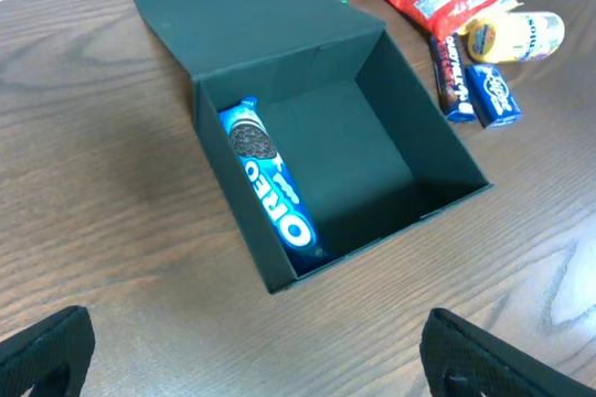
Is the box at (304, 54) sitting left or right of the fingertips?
right
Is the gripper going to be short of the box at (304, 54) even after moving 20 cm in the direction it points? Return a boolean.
true
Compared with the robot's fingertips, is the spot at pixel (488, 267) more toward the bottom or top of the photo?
top
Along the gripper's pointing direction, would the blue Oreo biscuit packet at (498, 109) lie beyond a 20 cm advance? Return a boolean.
true
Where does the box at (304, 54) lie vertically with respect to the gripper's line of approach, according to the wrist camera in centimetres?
up 4.7 cm
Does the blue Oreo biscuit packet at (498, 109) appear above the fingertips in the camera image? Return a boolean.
true
